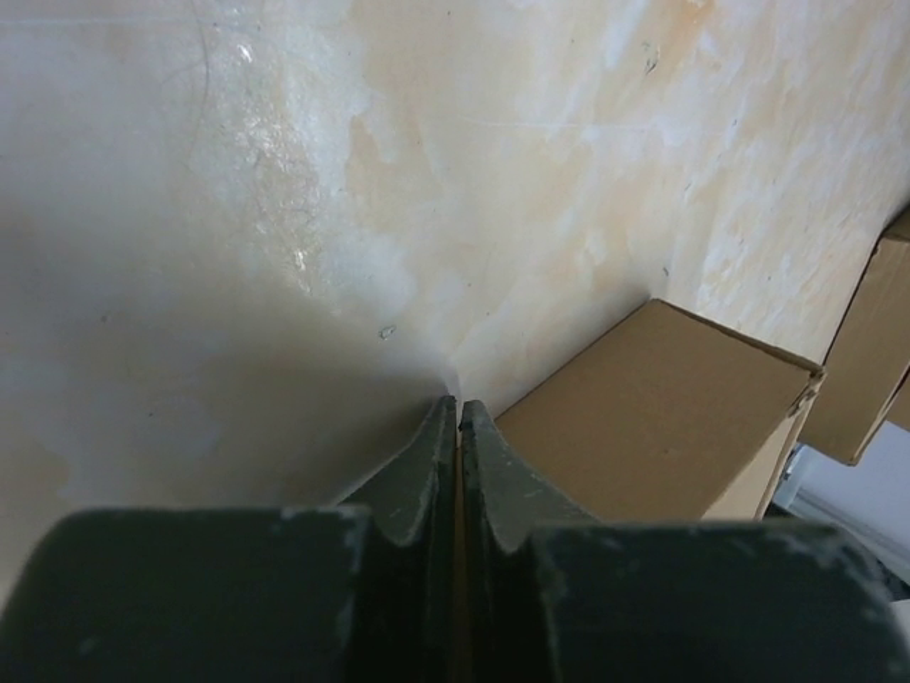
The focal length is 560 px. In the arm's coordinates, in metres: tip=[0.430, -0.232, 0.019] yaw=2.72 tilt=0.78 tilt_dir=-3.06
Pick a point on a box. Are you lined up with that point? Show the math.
Box: pixel (671, 420)
Going straight down, the gripper lands at: (452, 404)
Offset right in the picture ≈ 0.048 m
Offset up in the picture ≈ -0.006 m
Picture right, in the arm's axes = (cos(yaw), sin(yaw)) = (cos(2.72), sin(2.72)) = (-0.912, 0.409)
Picture up, in the arm's axes = (-sin(yaw), cos(yaw)) = (-0.409, -0.912)
Move = offset right × picture right + offset up × picture up = 0.048 × (-0.912, 0.409) + (-0.006) × (-0.409, -0.912) = (-0.041, 0.025) m
Target = tip + move = (0.430, -0.232) + (-0.041, 0.025) = (0.389, -0.207) m
Distance to move = √((-0.041)² + 0.025²) = 0.048 m
Lined up (within 0.02 m)? 0.048 ≥ 0.02, so no
